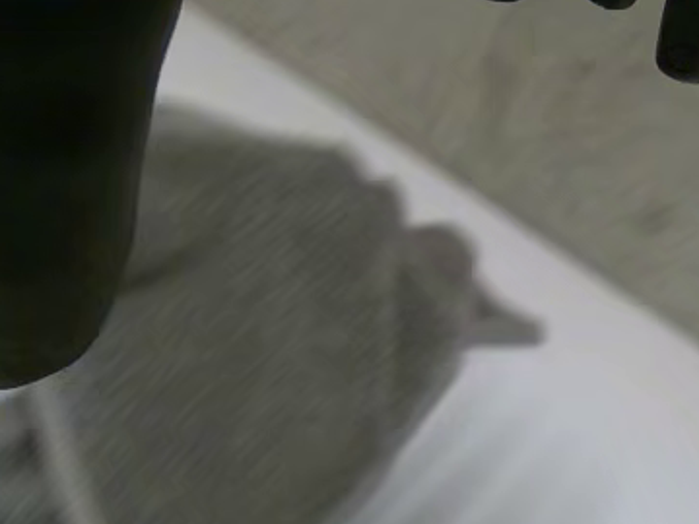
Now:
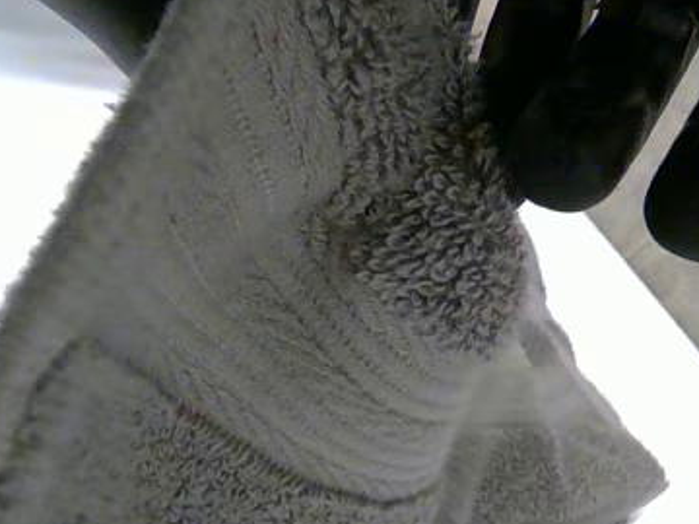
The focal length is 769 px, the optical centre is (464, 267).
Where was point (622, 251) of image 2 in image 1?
[421, 155]
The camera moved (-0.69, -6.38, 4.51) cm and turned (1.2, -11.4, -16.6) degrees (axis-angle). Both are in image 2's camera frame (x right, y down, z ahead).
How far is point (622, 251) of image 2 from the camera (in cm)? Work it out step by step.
Match in image 1: (421, 155)
Lens distortion: small
Without the rotation = (421, 155) rotated by (-1.2, 11.4, 16.6) degrees = (605, 184)
Disparity in y = 184 − 251 = -67 px
Pixels from centre = 184 − 267 = -83 px
Depth = (focal length × move down − pixels from centre × move ahead) / disparity = (769 × (-6.38) − (-83) × 4.51) / (-67) = (-4906.22 − (-374.33)) / (-67) = -4531.89 / (-67) = 67.6 cm
